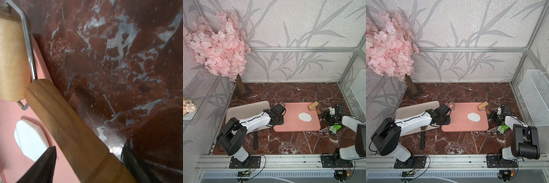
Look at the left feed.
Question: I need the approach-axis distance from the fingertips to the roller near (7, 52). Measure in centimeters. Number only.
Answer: 4.1

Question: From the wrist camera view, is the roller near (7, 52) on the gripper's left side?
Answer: yes

